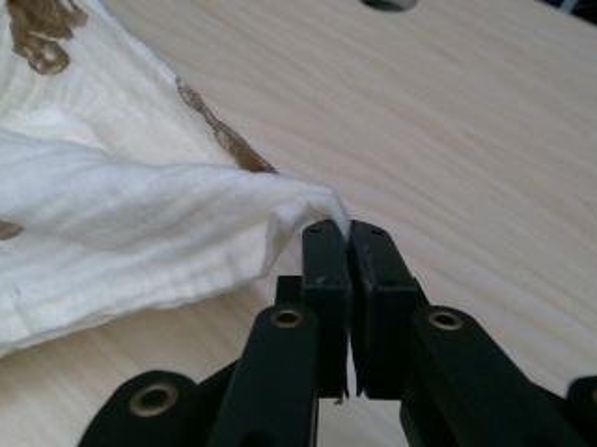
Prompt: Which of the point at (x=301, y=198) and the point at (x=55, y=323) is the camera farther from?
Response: the point at (x=55, y=323)

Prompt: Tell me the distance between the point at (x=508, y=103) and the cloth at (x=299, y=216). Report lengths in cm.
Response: 19.0 cm

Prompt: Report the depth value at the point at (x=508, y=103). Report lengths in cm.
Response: 24.8 cm

